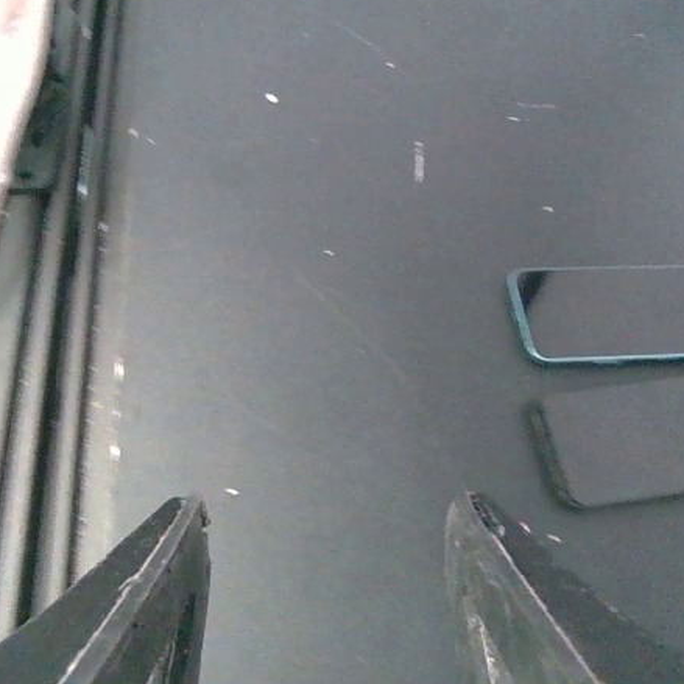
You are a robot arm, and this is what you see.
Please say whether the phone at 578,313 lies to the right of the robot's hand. yes
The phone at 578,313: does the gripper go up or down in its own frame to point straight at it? down
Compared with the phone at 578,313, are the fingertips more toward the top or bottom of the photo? bottom
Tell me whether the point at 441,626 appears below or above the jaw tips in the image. below
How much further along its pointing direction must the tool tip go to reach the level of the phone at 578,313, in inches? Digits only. 11.6
